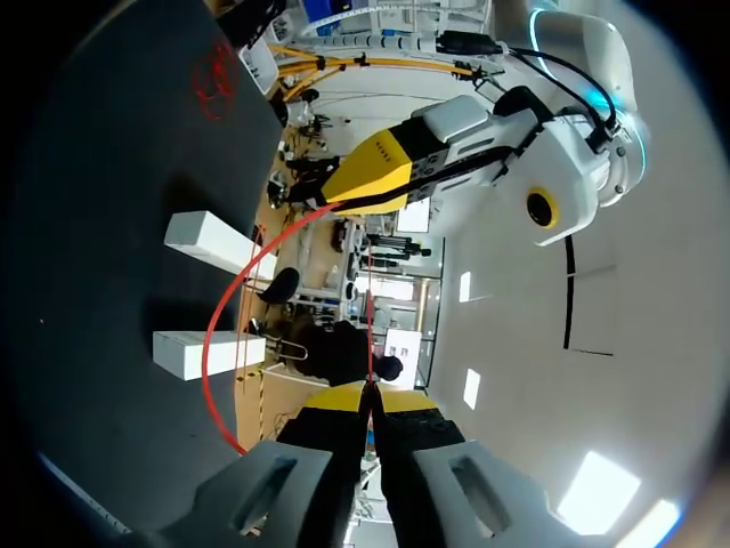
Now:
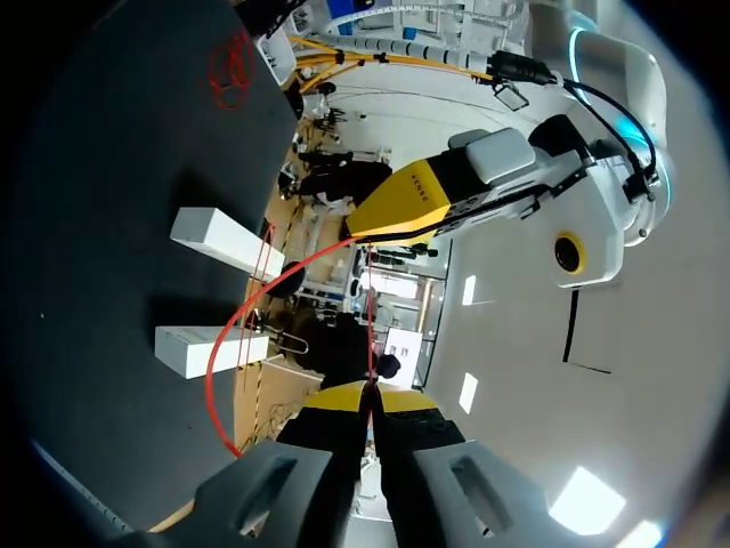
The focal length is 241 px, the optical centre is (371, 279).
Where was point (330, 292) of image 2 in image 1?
[326, 298]
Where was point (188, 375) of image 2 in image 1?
[186, 377]
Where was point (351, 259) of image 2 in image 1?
[345, 263]
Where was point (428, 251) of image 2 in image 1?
[421, 251]
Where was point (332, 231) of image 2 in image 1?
[324, 237]
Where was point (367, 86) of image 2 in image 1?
[350, 90]
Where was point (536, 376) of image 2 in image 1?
[538, 366]
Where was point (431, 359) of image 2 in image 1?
[432, 358]
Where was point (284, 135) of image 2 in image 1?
[270, 141]
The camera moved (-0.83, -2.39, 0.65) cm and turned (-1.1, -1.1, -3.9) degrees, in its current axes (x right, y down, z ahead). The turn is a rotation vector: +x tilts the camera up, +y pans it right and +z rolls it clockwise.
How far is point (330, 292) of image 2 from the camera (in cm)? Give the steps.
Match in image 1: (326, 298)
Lens distortion: small
Corrected for the turn = (326, 298) rotated by (1.1, 1.1, 3.9) degrees = (330, 290)
Disparity in y = 290 - 292 = -2 px, too small to triangulate
Depth ~ 211.9 cm
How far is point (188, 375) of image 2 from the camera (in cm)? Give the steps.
Match in image 1: (186, 377)
Lens distortion: too large to triangulate
Depth ~ 28.8 cm
